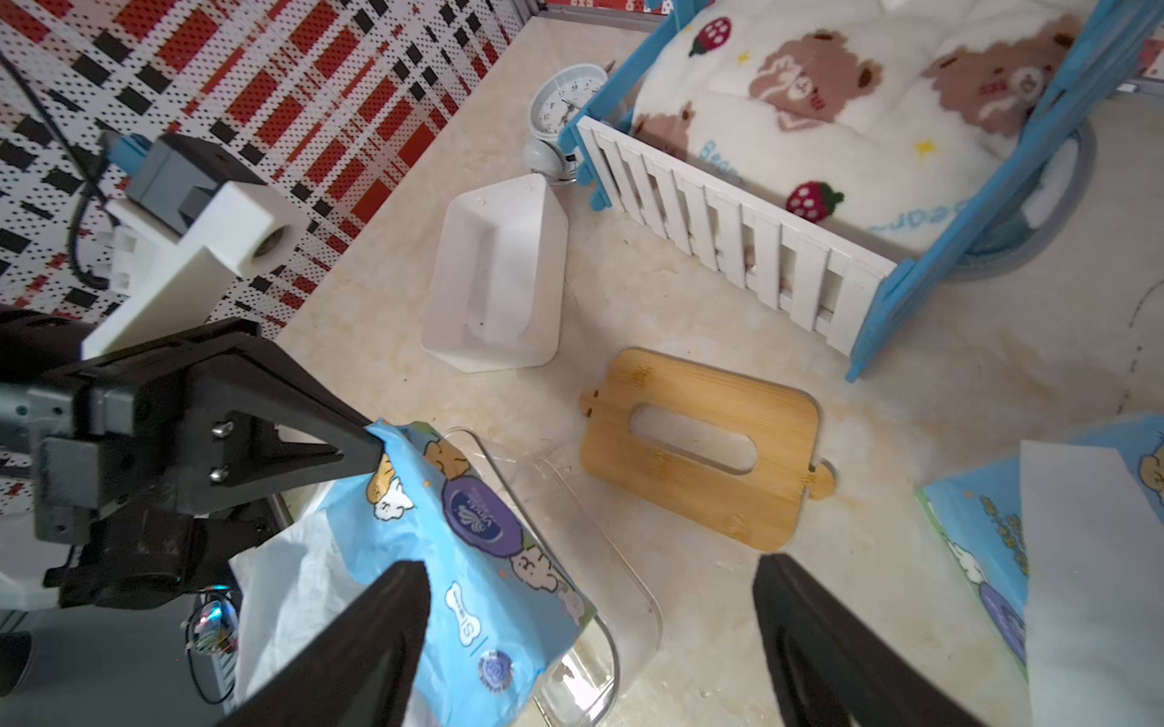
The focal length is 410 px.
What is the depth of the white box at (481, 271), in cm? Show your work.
Physical size: about 14.2 cm
Edges: (434, 267), (563, 278)
Size in the image = sqrt((563 - 434)^2 + (278 - 267)^2) = 129 px
Distance from the camera = focal length * physical size / size in the image = 410 * 14.2 / 129 = 45.1 cm
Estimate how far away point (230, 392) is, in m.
0.172
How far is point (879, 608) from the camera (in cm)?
25.2
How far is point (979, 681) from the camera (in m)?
0.226
